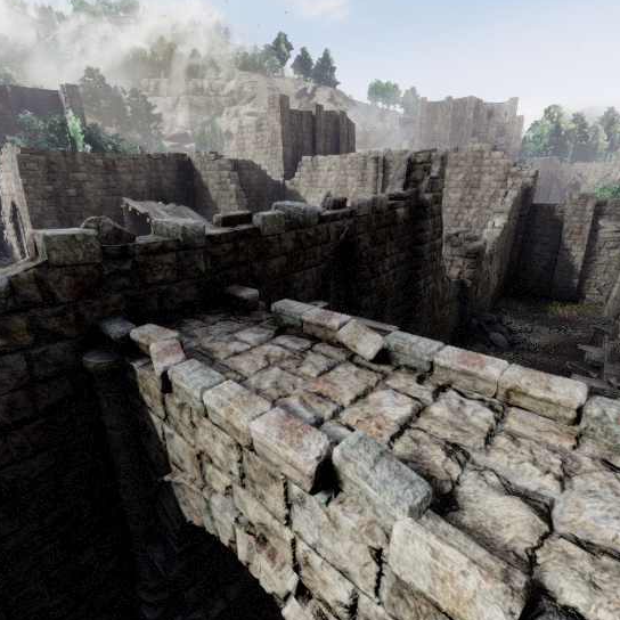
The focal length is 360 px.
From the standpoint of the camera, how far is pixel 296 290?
7105 millimetres

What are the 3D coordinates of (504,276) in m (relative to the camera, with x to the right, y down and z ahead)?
(12.06, -2.08, 22.95)

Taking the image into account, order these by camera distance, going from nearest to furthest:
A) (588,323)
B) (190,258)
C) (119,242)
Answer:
(119,242)
(190,258)
(588,323)

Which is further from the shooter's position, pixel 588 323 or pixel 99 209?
pixel 99 209

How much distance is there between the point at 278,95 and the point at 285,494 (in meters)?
34.5

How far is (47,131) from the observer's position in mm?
30145

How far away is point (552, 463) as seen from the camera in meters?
2.44

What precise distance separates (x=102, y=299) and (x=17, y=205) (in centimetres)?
2309

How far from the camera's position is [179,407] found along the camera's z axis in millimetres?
3265

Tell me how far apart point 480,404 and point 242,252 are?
13.2ft

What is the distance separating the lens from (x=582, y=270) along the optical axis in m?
22.7

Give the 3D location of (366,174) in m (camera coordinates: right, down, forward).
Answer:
(4.28, -10.29, 28.05)

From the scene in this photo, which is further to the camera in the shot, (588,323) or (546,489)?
(588,323)

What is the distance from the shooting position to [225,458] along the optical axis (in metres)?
2.91

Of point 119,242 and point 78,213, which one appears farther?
point 78,213

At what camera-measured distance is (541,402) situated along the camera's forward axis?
289 centimetres

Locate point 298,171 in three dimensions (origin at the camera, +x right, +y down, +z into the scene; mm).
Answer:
(-1067, -12024, 31867)

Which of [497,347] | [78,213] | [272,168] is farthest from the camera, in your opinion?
[272,168]

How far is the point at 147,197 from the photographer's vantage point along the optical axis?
2416 centimetres

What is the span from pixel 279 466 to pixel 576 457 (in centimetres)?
200

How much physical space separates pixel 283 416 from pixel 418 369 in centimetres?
164

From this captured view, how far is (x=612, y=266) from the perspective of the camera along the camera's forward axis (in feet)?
72.4

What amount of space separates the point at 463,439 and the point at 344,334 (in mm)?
1657
